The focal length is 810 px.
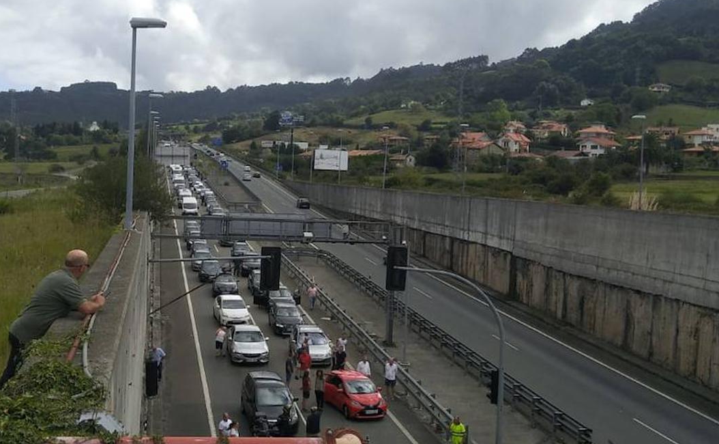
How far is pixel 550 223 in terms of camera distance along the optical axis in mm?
40329

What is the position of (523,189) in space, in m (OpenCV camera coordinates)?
(14.12, -2.79, 69.85)

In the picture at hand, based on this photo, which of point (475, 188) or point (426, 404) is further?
point (475, 188)

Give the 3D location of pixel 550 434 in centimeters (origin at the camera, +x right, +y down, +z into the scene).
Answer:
(526, 584, 2233)

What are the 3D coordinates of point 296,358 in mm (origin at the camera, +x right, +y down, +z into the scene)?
(-2217, 4807, 28582)

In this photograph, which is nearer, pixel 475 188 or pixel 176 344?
pixel 176 344

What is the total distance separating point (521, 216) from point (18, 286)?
108 ft

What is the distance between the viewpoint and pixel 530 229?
42490mm

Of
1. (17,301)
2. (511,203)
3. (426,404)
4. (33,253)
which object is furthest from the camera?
(511,203)

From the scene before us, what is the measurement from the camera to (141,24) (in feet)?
72.7

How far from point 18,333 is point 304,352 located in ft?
60.9

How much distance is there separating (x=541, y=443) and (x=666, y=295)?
1178 cm

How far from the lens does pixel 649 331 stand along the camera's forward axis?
3143 cm

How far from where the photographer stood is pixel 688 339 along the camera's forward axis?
29045 millimetres

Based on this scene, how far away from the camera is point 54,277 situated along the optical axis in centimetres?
806

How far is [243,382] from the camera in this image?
23189mm

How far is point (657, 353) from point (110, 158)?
26514 mm

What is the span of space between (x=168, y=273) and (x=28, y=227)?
22051mm

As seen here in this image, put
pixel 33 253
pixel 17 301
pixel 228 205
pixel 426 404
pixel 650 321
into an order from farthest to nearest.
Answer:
pixel 228 205
pixel 650 321
pixel 426 404
pixel 33 253
pixel 17 301

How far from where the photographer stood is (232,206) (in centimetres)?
7333

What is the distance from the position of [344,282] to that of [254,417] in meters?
28.5

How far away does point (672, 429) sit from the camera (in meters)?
23.3

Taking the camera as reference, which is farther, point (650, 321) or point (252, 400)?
point (650, 321)
